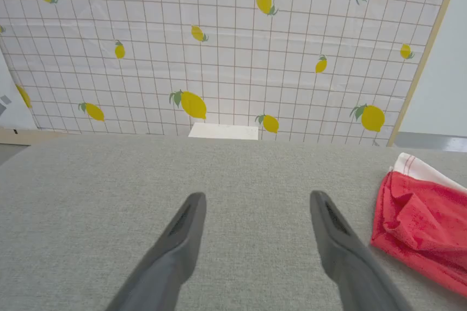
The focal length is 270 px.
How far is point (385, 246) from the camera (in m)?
0.212
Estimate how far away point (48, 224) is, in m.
0.239
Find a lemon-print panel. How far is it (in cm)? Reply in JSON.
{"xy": [228, 60], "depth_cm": 76.6}
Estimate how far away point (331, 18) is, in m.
0.693
